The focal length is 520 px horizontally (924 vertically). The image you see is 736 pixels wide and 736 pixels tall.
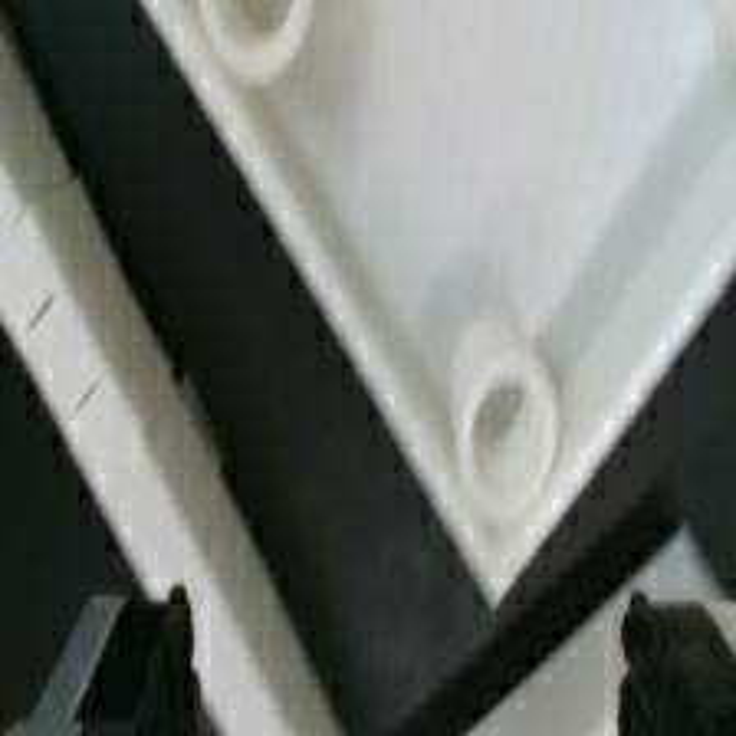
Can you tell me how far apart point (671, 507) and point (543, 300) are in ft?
0.259

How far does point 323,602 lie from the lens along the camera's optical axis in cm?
22.1

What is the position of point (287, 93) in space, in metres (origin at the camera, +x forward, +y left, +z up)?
(0.176, 0.029, 0.051)

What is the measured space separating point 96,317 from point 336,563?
10.4 cm

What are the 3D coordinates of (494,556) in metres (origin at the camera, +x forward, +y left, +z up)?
(0.185, -0.043, -0.039)

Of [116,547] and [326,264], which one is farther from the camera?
[116,547]

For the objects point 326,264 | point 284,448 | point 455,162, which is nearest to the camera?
point 326,264

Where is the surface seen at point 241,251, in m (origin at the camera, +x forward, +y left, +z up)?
(0.190, 0.048, 0.023)

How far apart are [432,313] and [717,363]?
0.114 metres

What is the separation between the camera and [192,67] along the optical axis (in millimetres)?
149

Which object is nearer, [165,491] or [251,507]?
[165,491]

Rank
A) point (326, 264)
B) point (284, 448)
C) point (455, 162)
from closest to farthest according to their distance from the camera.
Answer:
point (326, 264) → point (455, 162) → point (284, 448)

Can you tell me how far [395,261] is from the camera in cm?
18.9

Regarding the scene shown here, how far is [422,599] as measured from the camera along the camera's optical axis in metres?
0.221

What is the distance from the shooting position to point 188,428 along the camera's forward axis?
19.5 centimetres

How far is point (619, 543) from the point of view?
218mm

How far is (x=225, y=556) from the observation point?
18.8 centimetres

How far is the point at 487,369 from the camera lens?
0.591 ft

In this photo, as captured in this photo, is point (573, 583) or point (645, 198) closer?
point (645, 198)

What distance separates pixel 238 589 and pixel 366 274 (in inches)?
3.15

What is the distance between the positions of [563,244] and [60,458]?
0.652 feet

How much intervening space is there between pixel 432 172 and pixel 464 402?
0.047 meters

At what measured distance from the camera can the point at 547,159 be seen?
0.183 meters
